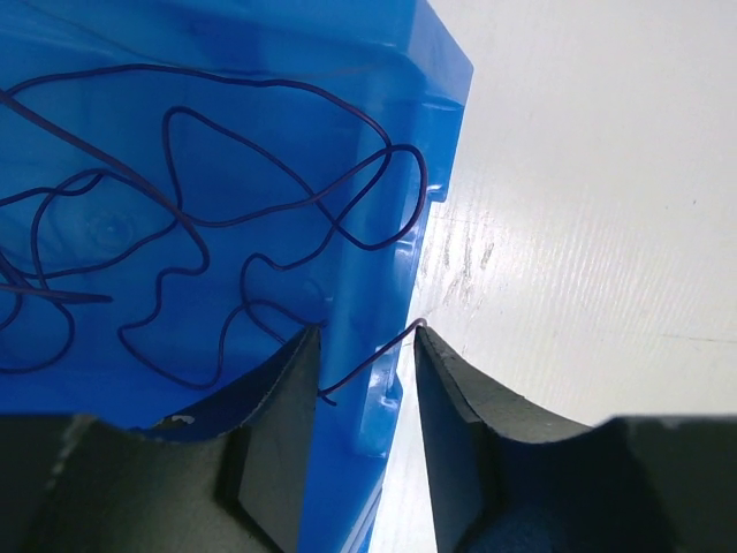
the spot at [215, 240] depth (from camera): 18.8 centimeters
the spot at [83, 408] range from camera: 18.0 centimeters
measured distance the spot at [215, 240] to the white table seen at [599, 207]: 17.7 centimeters
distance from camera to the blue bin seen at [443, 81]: 10.8 centimeters
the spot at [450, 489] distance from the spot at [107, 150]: 16.7 centimeters
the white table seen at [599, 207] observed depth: 21.4 centimeters
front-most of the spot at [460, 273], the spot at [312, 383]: The spot at [312, 383]
